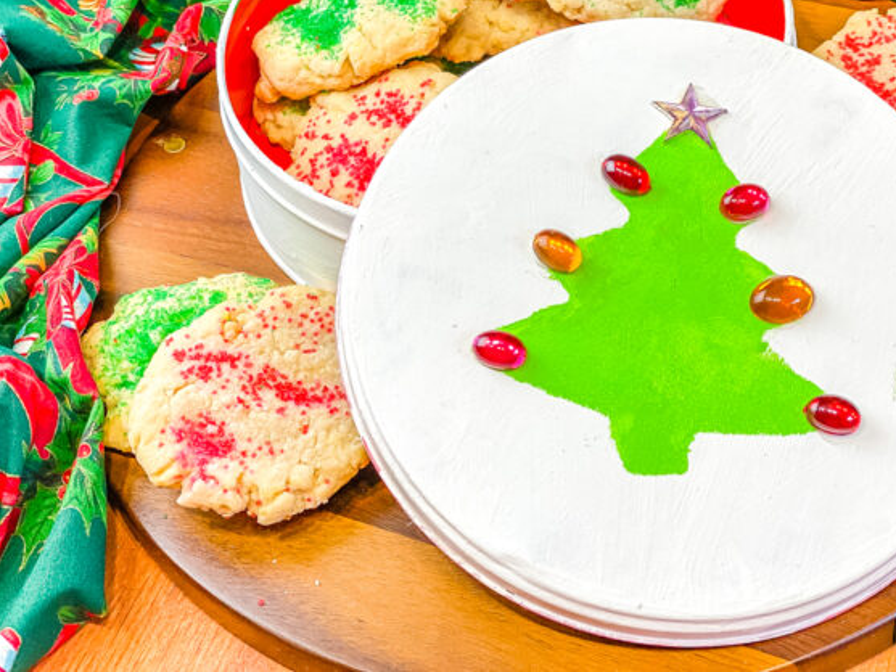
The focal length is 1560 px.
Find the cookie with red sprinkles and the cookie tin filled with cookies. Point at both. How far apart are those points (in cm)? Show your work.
Cookie with red sprinkles: pixel (250, 409), depth ≈ 46.9 cm
Cookie tin filled with cookies: pixel (446, 12), depth ≈ 52.1 cm
Offset across the image ≈ 13.9 cm
Depth offset = 52.1 - 46.9 = 5.2 cm
Straight-line distance = sqrt(offset across the image^2 + depth offset^2) = sqrt(13.9^2 + 5.2^2) = 14.8 cm
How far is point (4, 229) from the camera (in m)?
0.543
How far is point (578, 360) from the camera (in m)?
0.451
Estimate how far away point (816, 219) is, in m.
0.475
